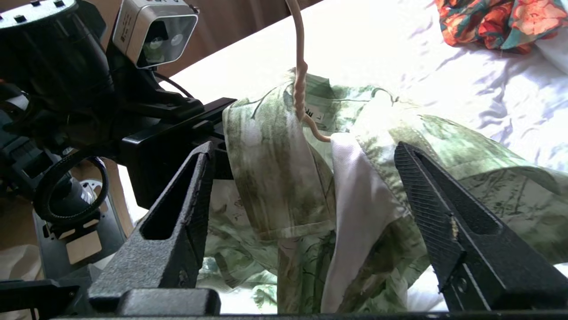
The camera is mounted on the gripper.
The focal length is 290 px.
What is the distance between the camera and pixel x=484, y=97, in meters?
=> 0.655m
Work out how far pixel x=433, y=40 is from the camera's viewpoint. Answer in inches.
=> 30.2in
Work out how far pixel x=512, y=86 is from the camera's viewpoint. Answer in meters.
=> 0.662m
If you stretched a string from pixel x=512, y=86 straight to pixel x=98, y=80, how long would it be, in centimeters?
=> 81.9cm
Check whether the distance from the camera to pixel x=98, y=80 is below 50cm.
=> Yep
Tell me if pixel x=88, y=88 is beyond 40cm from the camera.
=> Nope
